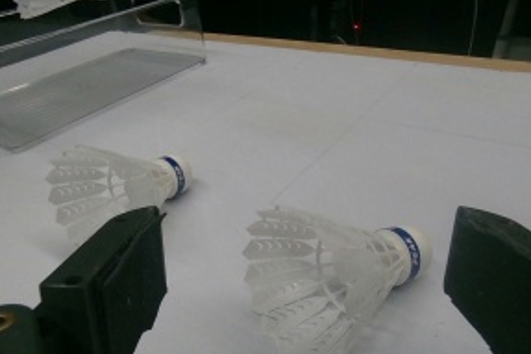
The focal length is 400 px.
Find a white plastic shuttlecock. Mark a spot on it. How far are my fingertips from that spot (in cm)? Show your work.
Where the fingertips would meet: at (305, 243), depth: about 11.2 cm
White plastic shuttlecock: at (106, 184), depth: about 22.7 cm
Forward = object depth - fingertip depth = 22.7 - 11.2 = 11.5 cm
Right of the fingertips: about -10.3 cm
Down from the fingertips: about -2.7 cm
Distance = sqrt(forward^2 + right^2 + down^2) = sqrt(11.5^2 + (-10.3)^2 + (-2.7)^2) = 15.7 cm
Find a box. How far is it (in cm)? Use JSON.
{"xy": [13, 76], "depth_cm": 30.8}
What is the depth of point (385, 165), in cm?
27.0
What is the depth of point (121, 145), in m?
0.33
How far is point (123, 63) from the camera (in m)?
0.39
